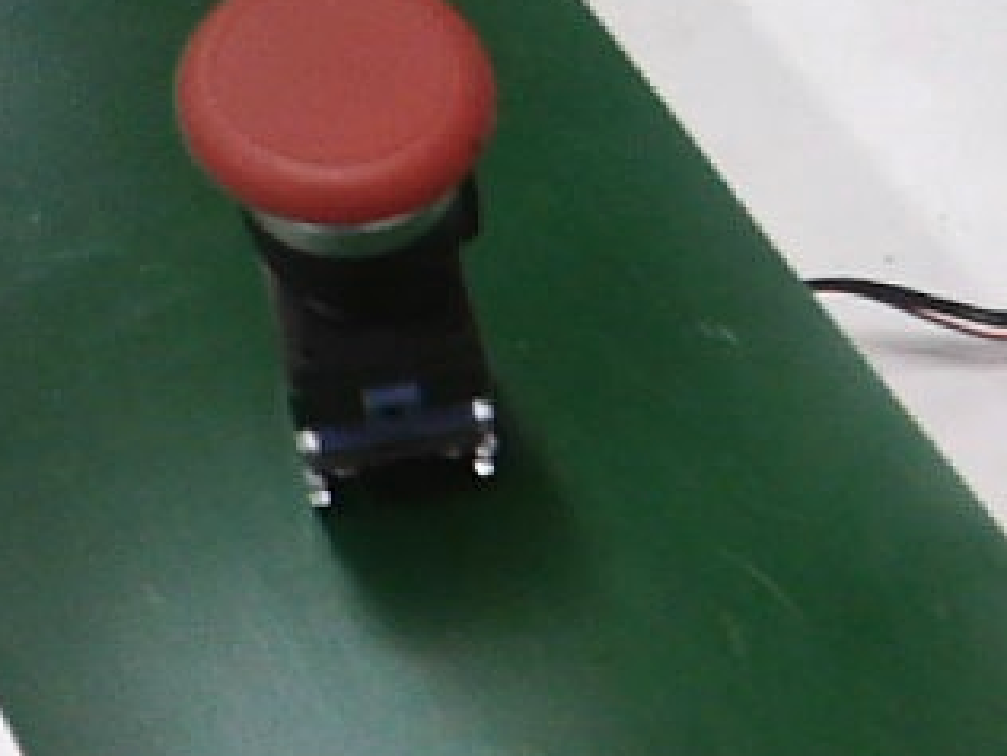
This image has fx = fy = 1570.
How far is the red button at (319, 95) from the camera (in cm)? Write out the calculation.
Actual size ≈ 3.3 cm
Opposite edges: (180, 95), (492, 95)
Apparent size = 492 − 180 = 312 px
Depth = focal length × actual size ÷ apparent size = 1570 × 3.3 ÷ 312 = 16.6 cm
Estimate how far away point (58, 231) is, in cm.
26.5
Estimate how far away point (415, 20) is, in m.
0.170
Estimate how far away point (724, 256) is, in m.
0.268
